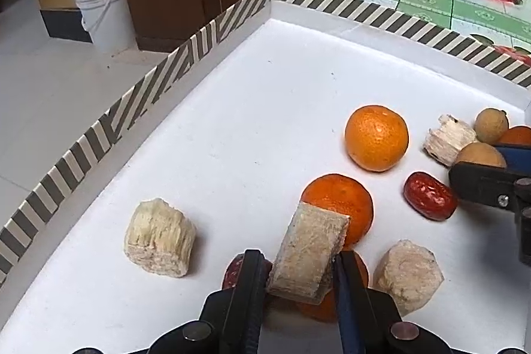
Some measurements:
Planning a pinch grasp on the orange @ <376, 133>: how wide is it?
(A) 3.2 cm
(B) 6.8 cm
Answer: A
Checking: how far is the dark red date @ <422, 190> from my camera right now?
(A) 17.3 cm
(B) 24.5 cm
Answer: A
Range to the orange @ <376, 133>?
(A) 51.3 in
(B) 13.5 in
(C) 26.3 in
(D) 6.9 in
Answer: D
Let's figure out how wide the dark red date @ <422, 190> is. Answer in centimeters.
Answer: 1.8 cm
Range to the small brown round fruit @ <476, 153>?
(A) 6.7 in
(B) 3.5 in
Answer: A
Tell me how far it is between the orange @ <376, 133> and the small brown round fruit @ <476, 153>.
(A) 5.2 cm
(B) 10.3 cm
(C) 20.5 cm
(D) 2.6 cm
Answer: A
